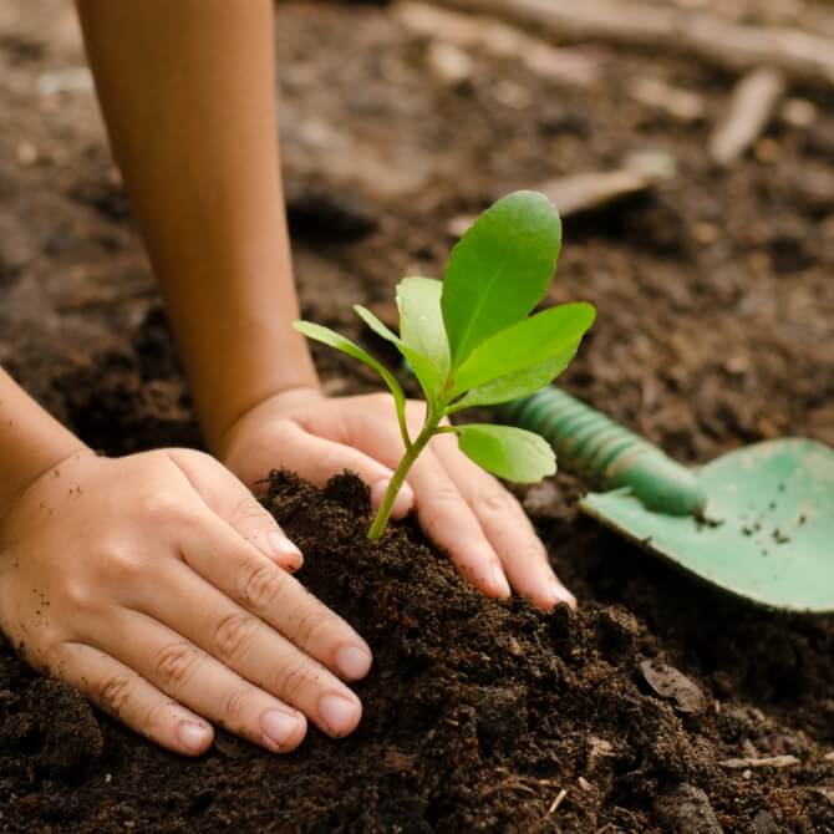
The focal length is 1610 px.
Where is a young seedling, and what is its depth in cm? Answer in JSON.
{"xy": [478, 339], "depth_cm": 48.6}
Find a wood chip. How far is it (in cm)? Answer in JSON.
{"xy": [576, 194], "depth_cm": 92.0}
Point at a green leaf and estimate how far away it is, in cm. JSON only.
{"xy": [499, 270], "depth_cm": 47.9}
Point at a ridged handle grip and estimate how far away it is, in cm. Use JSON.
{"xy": [608, 451], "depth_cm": 64.7}
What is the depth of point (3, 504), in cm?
56.6
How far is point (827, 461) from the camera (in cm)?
69.3
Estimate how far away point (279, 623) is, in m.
0.529
